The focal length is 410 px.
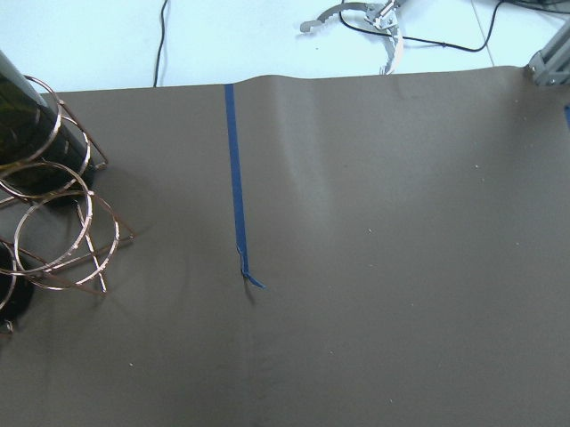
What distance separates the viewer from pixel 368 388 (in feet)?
1.251

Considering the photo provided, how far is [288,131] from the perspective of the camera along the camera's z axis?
1.539 feet

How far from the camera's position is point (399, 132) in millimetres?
476

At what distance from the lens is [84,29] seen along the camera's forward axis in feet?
2.030

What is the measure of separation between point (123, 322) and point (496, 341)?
358mm

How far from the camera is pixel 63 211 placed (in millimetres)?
424

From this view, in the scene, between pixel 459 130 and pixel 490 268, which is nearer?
pixel 490 268

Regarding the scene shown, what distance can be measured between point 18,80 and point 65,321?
0.715 feet

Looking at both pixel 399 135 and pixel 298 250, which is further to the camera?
pixel 399 135

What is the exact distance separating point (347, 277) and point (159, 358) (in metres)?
0.194

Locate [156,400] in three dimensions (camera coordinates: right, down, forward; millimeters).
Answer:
(-115, 165, 369)

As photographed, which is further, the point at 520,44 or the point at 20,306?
the point at 520,44

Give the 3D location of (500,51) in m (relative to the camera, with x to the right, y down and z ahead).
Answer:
(0.329, -0.253, 0.632)

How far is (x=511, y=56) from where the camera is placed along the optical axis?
62.5cm

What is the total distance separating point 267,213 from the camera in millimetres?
434

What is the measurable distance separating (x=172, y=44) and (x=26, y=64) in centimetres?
20.8

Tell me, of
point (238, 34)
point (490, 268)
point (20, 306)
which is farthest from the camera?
point (238, 34)

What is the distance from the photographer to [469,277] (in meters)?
0.421

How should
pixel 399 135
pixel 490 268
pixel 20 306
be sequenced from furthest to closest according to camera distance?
1. pixel 399 135
2. pixel 490 268
3. pixel 20 306

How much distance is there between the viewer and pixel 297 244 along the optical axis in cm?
42.5

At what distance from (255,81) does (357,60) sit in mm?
210

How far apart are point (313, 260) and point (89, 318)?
22.1 centimetres

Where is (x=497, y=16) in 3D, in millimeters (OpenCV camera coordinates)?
(339, -319, 659)
